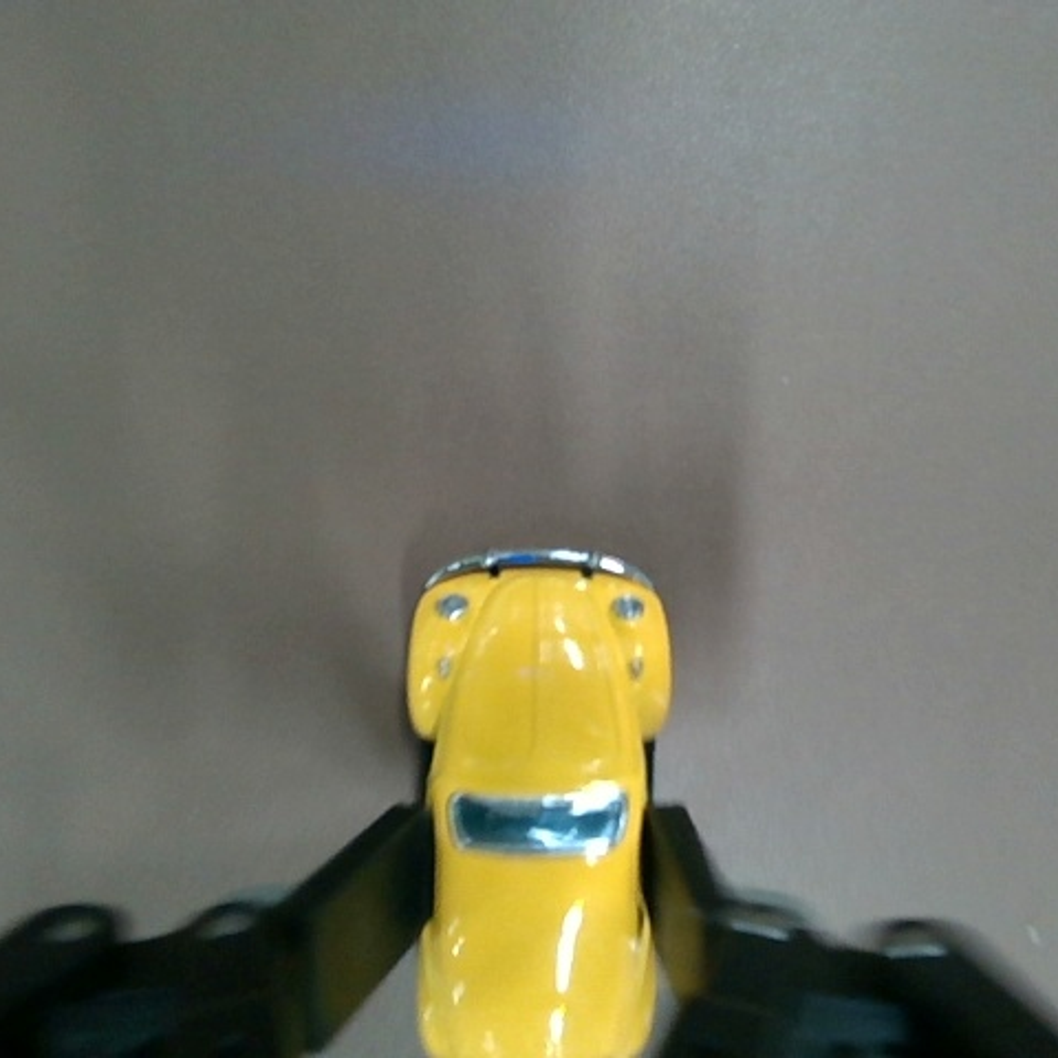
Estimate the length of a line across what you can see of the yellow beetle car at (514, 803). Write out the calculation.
True size ≈ 3.6 cm
Edge pixels: (428, 803), (644, 803)
Size in the image = 644 − 428 = 216 px
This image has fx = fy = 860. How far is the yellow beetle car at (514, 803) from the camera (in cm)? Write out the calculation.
Depth = focal length × true size ÷ size in the image = 860 × 3.6 ÷ 216 = 14.3 cm
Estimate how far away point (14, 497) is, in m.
0.15
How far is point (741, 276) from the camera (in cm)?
15.6
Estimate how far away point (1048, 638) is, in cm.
17.3
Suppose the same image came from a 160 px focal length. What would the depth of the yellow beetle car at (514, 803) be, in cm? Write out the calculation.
Depth = focal length × true size ÷ size in the image = 160 × 3.6 ÷ 216 = 2.7 cm
